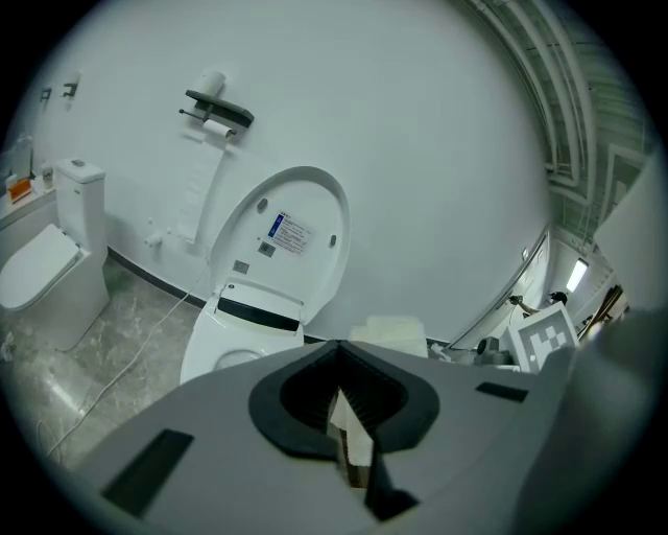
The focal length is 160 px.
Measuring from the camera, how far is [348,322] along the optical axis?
1.029 metres

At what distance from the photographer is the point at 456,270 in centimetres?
96.9

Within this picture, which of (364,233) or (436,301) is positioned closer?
(364,233)

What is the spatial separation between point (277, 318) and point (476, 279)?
1.527m

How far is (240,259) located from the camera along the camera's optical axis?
0.474m

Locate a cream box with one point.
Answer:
[391,334]

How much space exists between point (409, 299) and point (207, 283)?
49.72 inches

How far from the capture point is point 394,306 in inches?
40.49

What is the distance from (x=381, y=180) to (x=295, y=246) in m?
0.459

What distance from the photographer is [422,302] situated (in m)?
1.070

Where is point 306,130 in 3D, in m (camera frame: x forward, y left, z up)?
(0.479, 0.104, 0.507)

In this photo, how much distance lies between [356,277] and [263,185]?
0.629m

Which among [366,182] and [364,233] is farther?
[364,233]

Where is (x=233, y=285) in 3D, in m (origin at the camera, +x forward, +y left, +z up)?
(0.498, 0.355, -0.072)

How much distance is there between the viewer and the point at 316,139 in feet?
1.650

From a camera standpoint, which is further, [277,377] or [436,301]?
[436,301]

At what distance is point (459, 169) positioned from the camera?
0.619 m

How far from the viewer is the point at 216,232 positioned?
0.608 m
